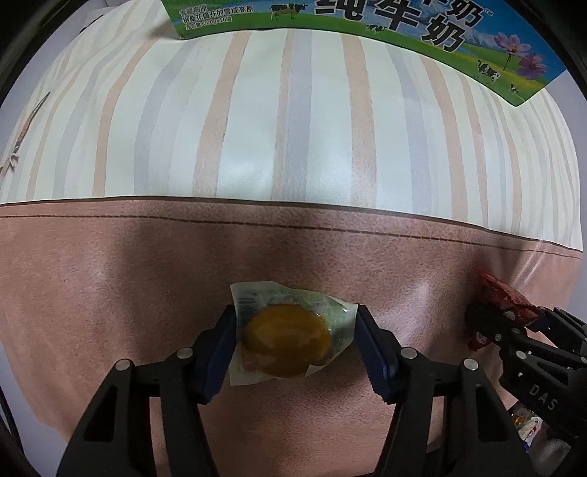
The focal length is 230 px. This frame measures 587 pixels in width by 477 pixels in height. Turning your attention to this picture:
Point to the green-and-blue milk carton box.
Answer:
(367, 21)

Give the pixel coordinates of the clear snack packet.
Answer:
(289, 335)

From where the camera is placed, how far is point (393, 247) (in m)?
0.113

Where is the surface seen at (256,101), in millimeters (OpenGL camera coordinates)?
(-23, 88, -113)

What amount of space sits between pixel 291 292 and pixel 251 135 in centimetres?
8.9

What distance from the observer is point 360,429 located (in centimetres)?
12.2

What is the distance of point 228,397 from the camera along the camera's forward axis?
11.5 centimetres

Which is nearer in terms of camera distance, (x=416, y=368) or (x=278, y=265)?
(x=416, y=368)

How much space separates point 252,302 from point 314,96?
4.83 inches

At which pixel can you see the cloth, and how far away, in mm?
[146, 279], 108 mm

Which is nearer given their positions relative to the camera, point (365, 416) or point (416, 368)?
point (416, 368)

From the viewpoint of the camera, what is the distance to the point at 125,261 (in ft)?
0.350

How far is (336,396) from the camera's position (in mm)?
120

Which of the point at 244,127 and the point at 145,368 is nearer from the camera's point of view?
the point at 145,368

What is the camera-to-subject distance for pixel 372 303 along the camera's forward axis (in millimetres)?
114

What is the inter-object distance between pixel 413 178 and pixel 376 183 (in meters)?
0.026

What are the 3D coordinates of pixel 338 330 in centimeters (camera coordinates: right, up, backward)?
(2.2, -4.1, -10.8)

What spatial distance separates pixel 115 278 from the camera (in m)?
0.106

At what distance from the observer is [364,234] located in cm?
11.2

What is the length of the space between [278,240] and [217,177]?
0.159 feet
